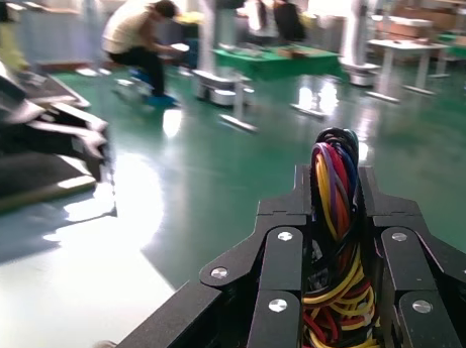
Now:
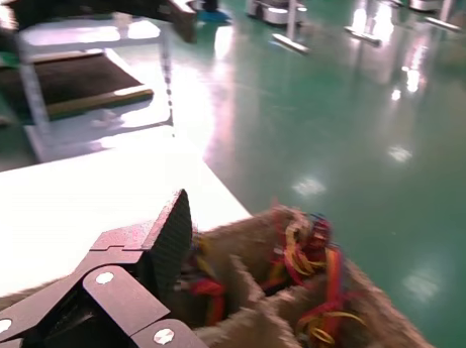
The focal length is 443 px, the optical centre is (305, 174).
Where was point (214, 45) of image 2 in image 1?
[162, 129]
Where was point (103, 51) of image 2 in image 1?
hidden
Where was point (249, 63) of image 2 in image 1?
[198, 144]
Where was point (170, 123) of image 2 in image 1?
[114, 214]
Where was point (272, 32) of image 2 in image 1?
[220, 113]
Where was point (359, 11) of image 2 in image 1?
[304, 89]
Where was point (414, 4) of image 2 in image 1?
[355, 80]
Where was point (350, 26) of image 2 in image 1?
[296, 104]
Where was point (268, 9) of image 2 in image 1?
[215, 91]
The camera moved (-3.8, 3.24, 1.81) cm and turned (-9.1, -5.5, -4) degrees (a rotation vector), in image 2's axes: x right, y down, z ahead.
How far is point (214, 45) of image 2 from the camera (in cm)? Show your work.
Same point in image 1: (162, 129)
Lens distortion: small
Without the rotation = (162, 129) rotated by (9.1, 5.5, 4) degrees = (210, 50)
Disparity in y = 50 - 45 = 5 px, too small to triangulate
Estimated depth ≈ 375.4 cm
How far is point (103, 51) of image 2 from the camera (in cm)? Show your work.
Same point in image 1: hidden, so can't triangulate
Estimated depth ≈ 212.9 cm
